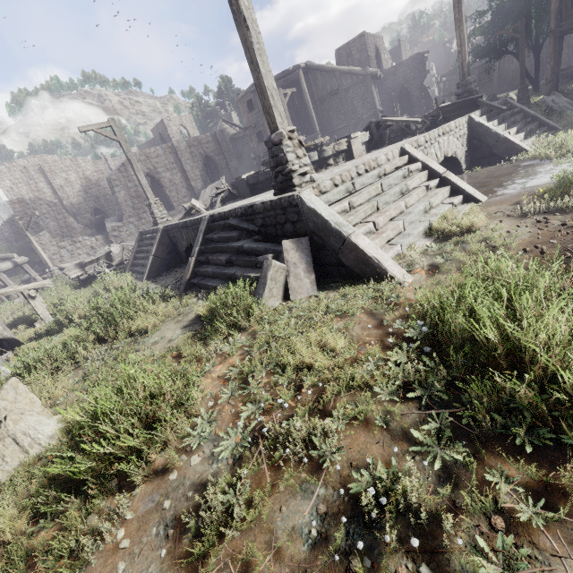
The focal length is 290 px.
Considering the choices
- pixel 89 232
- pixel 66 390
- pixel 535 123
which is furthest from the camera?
pixel 89 232

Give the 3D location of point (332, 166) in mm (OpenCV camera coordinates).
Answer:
(1632, -4262, 10141)

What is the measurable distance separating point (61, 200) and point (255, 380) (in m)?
48.4

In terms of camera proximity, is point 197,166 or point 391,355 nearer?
point 391,355

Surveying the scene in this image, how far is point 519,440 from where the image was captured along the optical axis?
1854mm

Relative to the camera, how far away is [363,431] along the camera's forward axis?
93.1 inches

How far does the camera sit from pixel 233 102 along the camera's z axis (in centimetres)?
7469

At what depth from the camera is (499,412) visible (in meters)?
2.17

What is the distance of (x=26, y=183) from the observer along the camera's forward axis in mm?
36625

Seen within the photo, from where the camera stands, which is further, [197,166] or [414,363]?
[197,166]

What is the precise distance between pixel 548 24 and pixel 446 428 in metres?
34.6

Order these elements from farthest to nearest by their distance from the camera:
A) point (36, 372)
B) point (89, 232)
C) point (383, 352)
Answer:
point (89, 232)
point (36, 372)
point (383, 352)

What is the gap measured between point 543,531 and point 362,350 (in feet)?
6.27

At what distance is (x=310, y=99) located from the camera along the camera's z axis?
27.4m

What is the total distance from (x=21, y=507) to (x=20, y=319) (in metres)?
11.9

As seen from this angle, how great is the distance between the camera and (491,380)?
2469 mm

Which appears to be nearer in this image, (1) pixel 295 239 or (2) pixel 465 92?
(1) pixel 295 239

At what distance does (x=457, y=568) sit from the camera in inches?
56.3

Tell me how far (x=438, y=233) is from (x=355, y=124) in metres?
25.9

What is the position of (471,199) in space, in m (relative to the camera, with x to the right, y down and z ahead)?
(4.15, -1.96, 6.43)

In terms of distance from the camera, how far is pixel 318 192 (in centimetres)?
542

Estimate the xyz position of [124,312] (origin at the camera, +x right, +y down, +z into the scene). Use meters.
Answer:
(-3.73, 0.59, 6.61)

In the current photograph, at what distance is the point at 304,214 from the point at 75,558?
492 centimetres
